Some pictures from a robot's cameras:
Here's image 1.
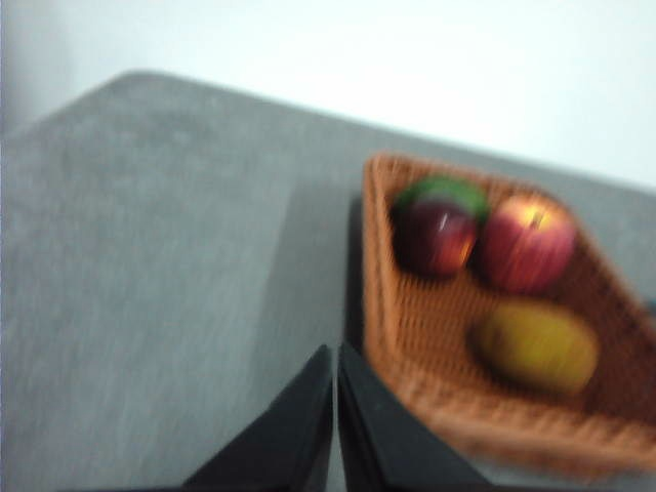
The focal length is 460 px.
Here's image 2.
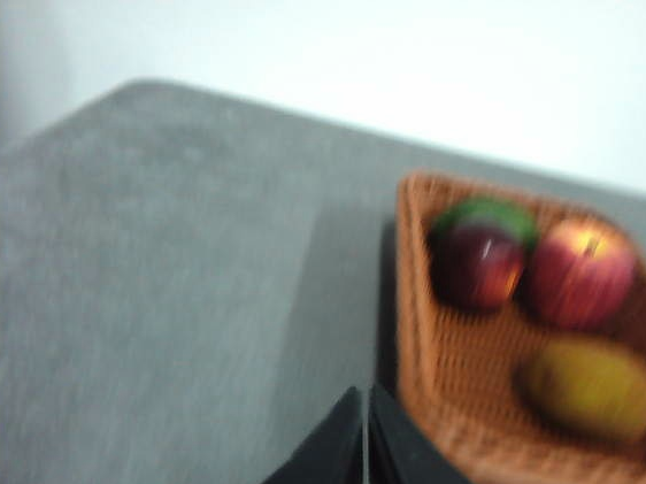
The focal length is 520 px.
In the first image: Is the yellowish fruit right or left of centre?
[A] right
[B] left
A
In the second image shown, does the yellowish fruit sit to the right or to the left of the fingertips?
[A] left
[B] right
B
